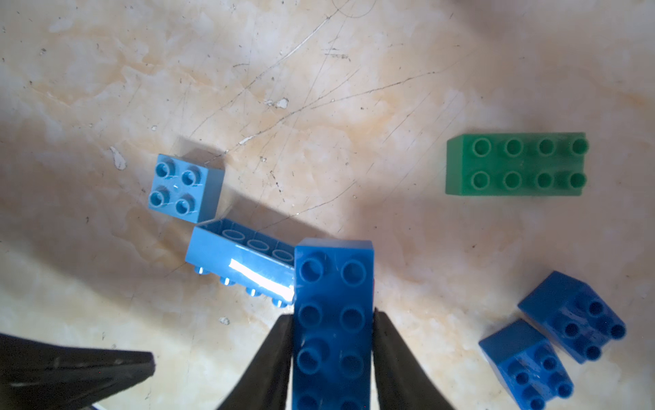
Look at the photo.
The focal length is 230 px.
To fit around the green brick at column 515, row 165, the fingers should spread 0.031 m.
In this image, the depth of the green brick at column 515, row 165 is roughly 0.126 m.
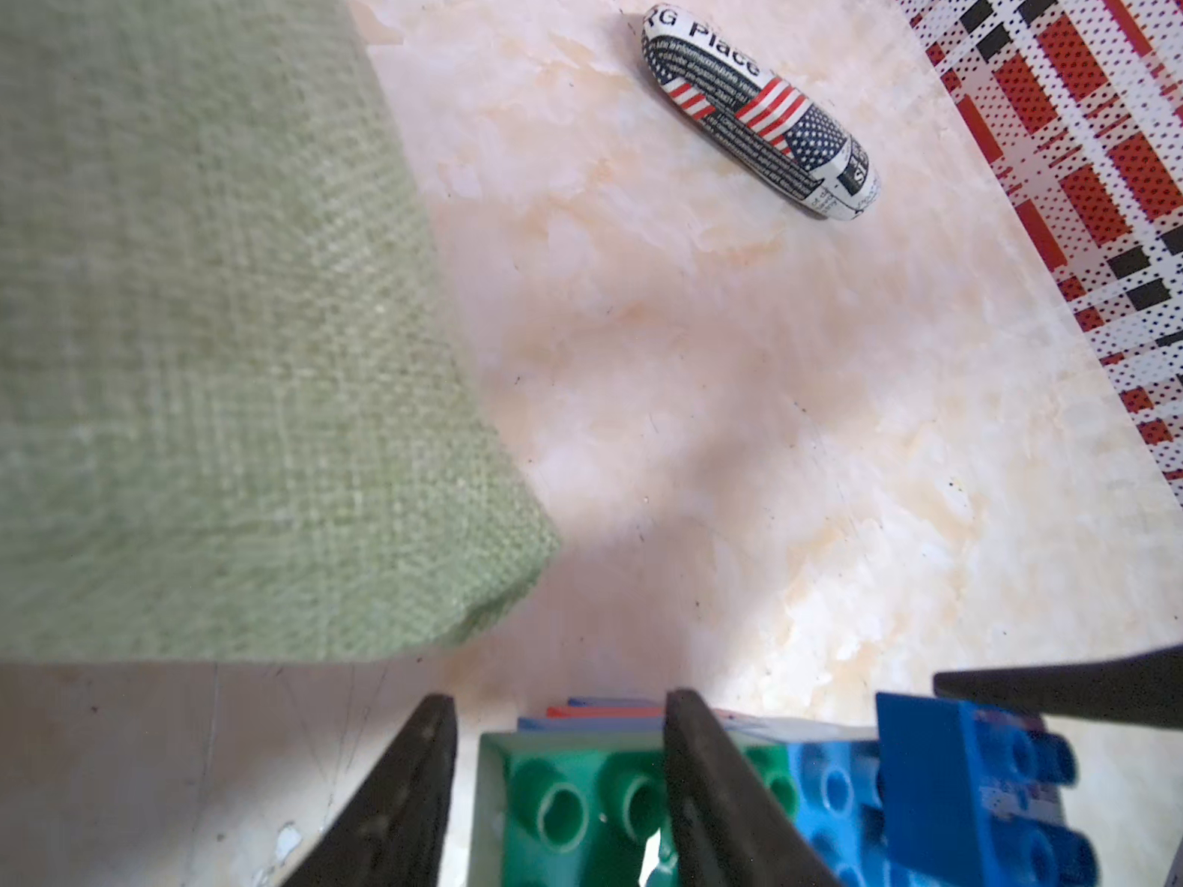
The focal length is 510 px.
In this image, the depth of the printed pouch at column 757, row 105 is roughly 0.258 m.
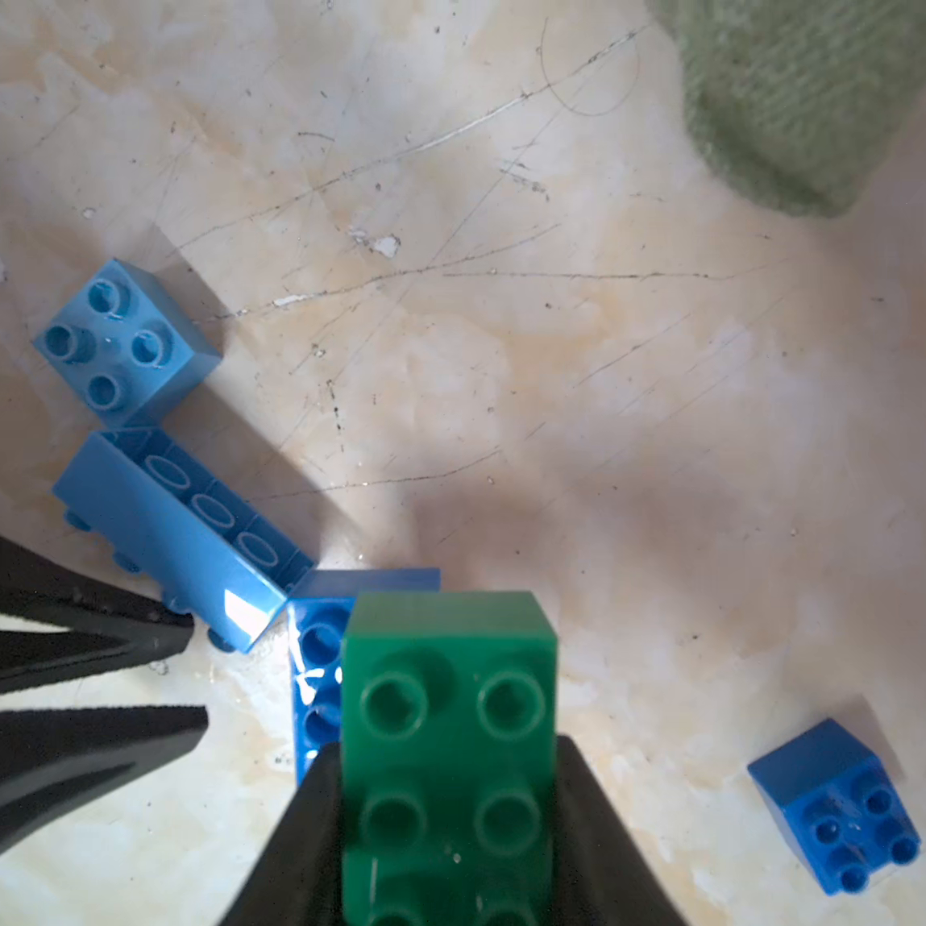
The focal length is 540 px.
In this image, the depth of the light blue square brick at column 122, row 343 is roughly 0.148 m.
